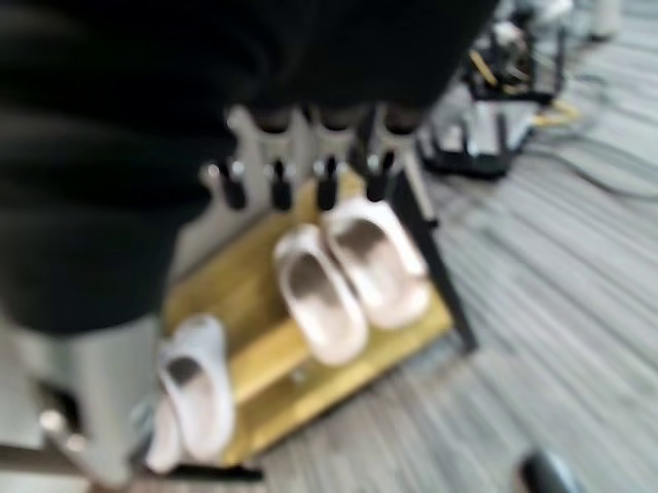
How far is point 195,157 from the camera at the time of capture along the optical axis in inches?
2.56

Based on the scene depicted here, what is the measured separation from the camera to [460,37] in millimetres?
75

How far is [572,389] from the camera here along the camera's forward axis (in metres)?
0.54

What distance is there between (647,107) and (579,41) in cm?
32.0

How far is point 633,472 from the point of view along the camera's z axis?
0.46 meters

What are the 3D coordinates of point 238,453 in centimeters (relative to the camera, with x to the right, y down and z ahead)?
(-14.1, 35.4, 59.9)

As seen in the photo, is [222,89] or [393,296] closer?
[222,89]

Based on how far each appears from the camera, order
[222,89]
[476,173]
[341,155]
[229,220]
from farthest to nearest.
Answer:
[476,173], [229,220], [341,155], [222,89]

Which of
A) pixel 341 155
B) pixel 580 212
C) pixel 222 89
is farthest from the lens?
pixel 580 212

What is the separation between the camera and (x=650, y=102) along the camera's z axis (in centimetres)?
73.1

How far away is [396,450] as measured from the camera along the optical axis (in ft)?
1.96

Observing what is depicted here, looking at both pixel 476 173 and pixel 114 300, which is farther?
pixel 476 173

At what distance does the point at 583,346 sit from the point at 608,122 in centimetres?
55.1

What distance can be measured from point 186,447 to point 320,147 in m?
0.45

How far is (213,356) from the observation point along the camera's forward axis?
480mm

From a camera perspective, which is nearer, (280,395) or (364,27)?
(364,27)

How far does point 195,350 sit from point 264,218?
241 millimetres

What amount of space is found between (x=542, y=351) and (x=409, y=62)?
66.8 cm

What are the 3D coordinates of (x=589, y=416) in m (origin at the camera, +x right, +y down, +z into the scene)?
(0.437, 0.247, 0.514)

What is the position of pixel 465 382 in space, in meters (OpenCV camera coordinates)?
(0.279, 0.225, 0.603)

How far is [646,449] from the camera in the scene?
0.47 metres

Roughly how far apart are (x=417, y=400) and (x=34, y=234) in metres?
0.67

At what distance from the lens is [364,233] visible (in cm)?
41.5
